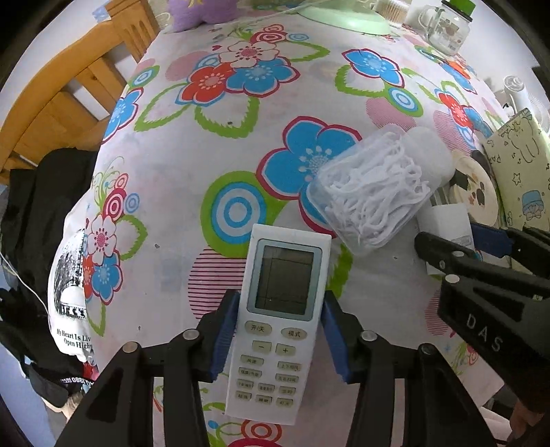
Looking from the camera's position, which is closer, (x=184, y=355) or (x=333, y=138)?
(x=184, y=355)

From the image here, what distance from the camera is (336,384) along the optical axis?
113mm

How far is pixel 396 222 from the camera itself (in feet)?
0.384

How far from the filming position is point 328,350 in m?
0.118

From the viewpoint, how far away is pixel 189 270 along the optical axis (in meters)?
0.128

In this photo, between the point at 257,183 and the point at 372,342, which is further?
the point at 257,183

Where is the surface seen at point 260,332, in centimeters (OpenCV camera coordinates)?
(-0.9, 4.9, 10.4)

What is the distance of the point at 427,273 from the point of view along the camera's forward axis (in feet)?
0.409

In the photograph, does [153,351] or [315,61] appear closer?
[153,351]

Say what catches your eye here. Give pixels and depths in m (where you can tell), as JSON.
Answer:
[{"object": "white remote control", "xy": [280, 319], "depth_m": 0.105}, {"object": "wooden chair", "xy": [69, 92]}, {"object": "floral table", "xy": [220, 144], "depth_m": 0.145}]

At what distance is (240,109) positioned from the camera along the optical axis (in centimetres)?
15.2

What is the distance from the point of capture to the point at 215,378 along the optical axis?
2.48 inches

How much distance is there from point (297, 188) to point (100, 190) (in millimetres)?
180

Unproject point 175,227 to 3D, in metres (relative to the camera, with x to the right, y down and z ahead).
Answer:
(-0.070, -0.009, 0.134)

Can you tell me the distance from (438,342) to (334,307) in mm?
110

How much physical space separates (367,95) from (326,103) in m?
0.049

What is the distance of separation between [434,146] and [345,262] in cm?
12.3

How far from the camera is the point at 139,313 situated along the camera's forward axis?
12.3 cm
